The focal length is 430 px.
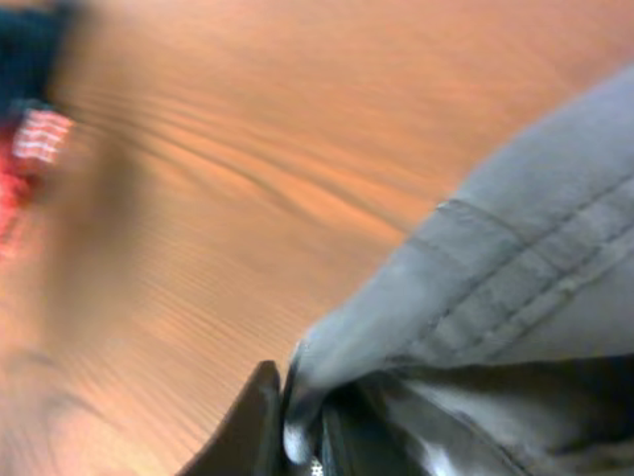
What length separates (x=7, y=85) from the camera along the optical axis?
41.8 centimetres

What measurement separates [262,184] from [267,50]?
0.11 metres

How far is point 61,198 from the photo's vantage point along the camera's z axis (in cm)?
46.5

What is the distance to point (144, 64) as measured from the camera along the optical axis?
430mm

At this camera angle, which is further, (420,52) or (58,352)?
(58,352)

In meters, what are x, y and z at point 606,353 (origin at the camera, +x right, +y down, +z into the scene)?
(0.106, 0.042, 0.161)

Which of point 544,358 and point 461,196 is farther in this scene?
point 461,196

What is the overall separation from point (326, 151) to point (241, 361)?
0.14 m

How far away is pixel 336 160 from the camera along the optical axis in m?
0.26

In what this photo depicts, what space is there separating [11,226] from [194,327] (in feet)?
1.03

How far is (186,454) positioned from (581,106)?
285mm

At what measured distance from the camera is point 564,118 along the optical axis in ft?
0.62

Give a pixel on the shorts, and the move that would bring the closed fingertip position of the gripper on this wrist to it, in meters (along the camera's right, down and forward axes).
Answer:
[565, 251], offset (0.103, -0.029, 0.079)

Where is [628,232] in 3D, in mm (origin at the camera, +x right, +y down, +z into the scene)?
(118, -2, 167)

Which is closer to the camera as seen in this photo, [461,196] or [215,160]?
[461,196]

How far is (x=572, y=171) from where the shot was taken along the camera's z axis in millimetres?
182

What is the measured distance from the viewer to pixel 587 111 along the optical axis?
18.5 centimetres

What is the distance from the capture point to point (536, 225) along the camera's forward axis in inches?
7.18
